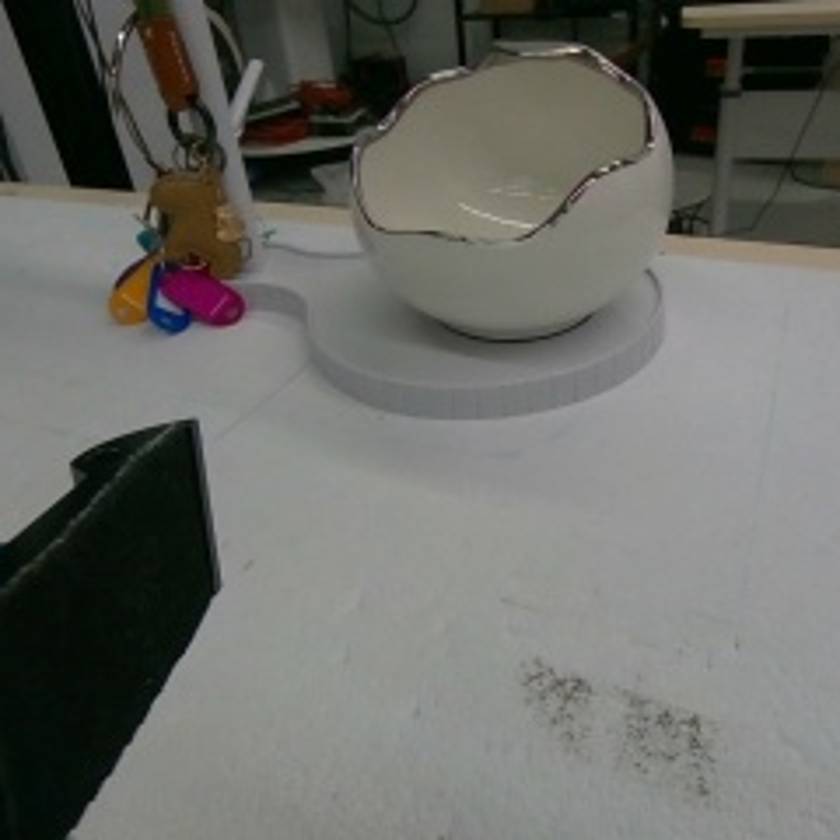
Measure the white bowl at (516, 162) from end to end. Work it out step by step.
Actual size ≈ 12.1 cm
Endpoints: (375, 265), (660, 123)
Apparent size = √((660 − 375)² + (265 − 123)²) = 318 px
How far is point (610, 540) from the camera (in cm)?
24.2
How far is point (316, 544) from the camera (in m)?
0.249
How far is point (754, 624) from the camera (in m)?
0.211
